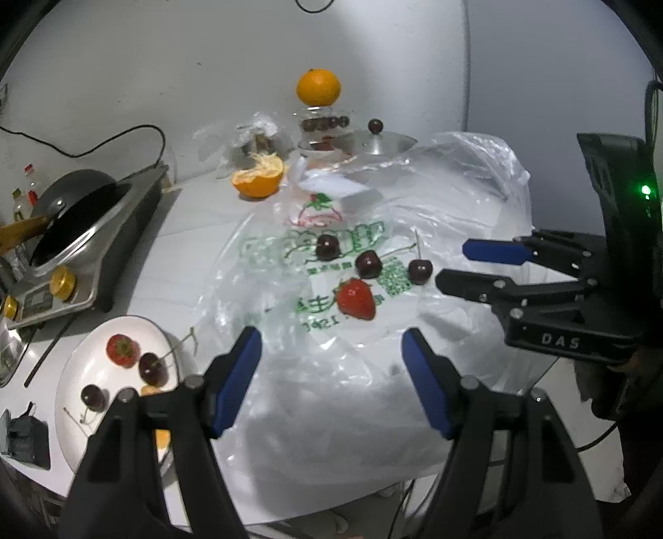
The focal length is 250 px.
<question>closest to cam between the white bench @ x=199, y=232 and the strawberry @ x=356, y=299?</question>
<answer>The strawberry</answer>
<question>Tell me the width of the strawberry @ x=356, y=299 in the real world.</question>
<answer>3.6 centimetres</answer>
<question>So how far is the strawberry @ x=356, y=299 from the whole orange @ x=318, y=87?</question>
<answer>44.9 centimetres</answer>
